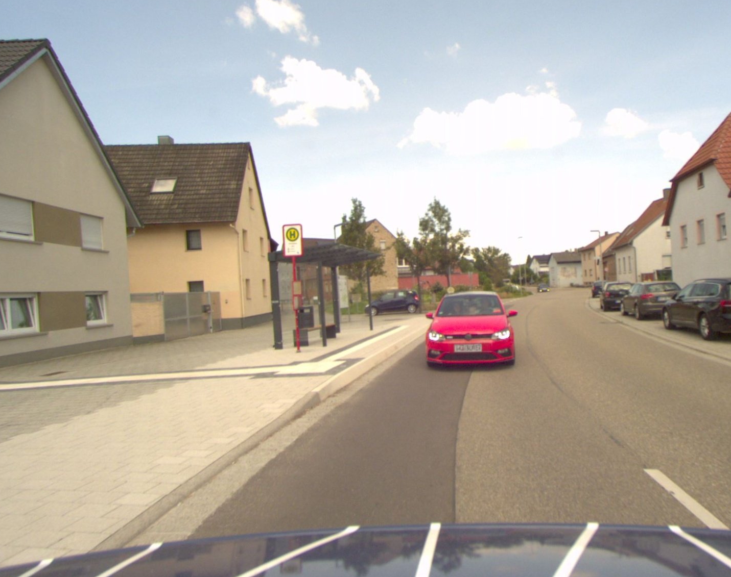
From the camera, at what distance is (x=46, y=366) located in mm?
14105

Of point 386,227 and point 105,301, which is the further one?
point 386,227

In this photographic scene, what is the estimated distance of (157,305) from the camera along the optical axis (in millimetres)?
19338

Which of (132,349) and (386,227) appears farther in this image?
(386,227)

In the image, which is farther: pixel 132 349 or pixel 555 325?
pixel 132 349

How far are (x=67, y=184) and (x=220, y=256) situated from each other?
9098mm

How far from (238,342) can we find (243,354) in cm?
536

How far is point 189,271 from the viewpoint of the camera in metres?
24.8

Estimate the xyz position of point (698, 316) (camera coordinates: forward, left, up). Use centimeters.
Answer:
(1029, -825, -70)

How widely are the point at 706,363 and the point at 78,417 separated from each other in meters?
10.4

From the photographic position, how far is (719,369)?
7201mm

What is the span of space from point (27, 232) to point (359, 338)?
9534 millimetres

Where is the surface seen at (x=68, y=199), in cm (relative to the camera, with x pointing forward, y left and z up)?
(1590, 884, 271)

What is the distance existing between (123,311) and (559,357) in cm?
1536

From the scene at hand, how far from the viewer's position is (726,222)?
58.4 feet

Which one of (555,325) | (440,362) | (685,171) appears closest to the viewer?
(440,362)

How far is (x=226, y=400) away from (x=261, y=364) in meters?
3.51

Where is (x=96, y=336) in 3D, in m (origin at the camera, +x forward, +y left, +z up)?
(16.68, 8.47, -1.57)

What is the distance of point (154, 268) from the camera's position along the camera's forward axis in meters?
24.9

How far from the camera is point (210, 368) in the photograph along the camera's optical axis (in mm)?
10995

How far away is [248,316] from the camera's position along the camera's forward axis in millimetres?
25552

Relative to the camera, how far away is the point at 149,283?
25.0 m

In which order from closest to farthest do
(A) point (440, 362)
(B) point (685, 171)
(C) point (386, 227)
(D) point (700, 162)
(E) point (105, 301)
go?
(A) point (440, 362), (E) point (105, 301), (D) point (700, 162), (B) point (685, 171), (C) point (386, 227)
